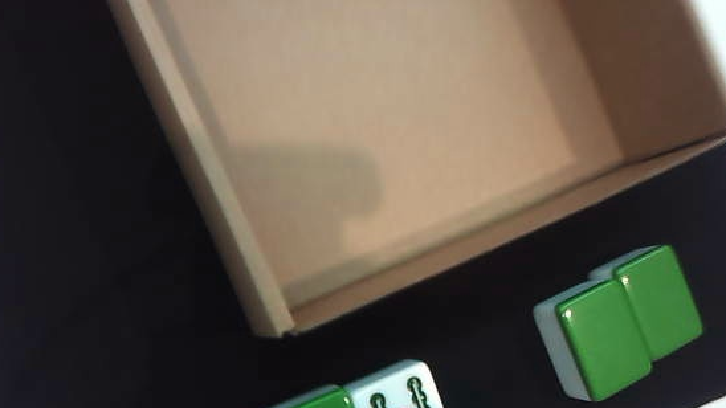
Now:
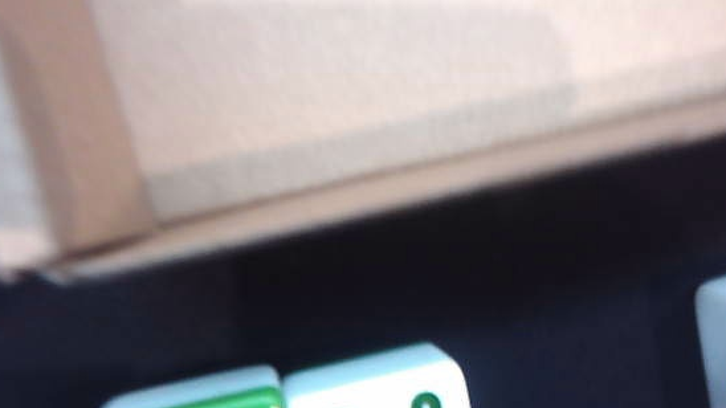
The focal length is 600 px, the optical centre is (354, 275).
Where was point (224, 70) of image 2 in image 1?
[284, 241]
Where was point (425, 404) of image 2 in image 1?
[414, 383]
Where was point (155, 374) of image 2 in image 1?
[271, 400]
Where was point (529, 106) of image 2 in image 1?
[431, 233]
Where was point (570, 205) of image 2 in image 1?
[461, 278]
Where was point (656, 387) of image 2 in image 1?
[525, 365]
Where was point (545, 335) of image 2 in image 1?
[463, 347]
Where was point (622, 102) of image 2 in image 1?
[474, 224]
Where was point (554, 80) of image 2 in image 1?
[440, 218]
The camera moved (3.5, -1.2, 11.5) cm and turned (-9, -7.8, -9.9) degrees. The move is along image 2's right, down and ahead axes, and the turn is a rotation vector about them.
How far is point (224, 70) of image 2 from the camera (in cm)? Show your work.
Match in image 1: (284, 241)
Lens distortion: small
With the camera's turn undone = (284, 241) rotated by (9, 7.8, 9.9) degrees = (380, 141)
Shift in x = 380 - 224 = 156 px
Pixels from centre = 380 - 354 = 26 px
Depth = (focal length · move right - pixels from centre · move ahead) / shift = (600 · 3.5 - 26 · 11.5) / 156 = (2100 - 299) / 156 = 1801 / 156 = 11.5 cm
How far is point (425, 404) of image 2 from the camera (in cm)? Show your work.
Match in image 1: (414, 383)
Lens distortion: small
With the camera's turn undone = (414, 383) rotated by (9, 7.8, 9.9) degrees = (485, 305)
Shift in y = 305 - 404 = -99 px
Pixels from centre = 305 - 275 = 30 px
Depth = (focal length · move down - pixels from centre · move ahead) / shift = (600 · (-1.2) - 30 · 11.5) / (-99) = (-720 - 345) / (-99) = -1065 / (-99) = 10.8 cm
